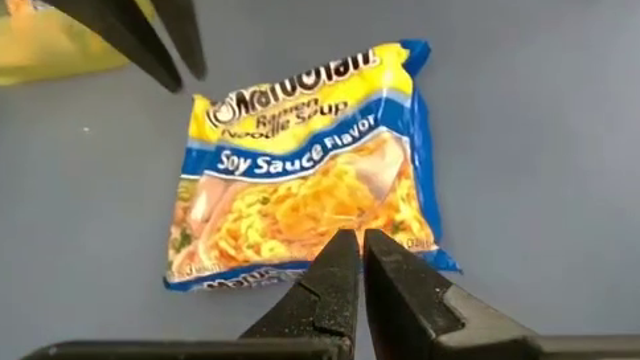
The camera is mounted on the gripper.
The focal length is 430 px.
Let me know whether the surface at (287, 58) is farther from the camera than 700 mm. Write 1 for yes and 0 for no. 0
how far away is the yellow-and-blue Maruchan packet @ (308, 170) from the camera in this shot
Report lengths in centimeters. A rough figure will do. 19 cm
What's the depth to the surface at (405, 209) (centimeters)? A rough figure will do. 17 cm
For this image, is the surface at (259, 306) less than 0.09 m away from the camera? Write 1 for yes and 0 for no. 0
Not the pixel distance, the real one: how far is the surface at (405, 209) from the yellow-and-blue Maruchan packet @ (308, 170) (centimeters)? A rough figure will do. 5 cm
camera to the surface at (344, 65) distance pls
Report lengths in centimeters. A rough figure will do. 21 cm
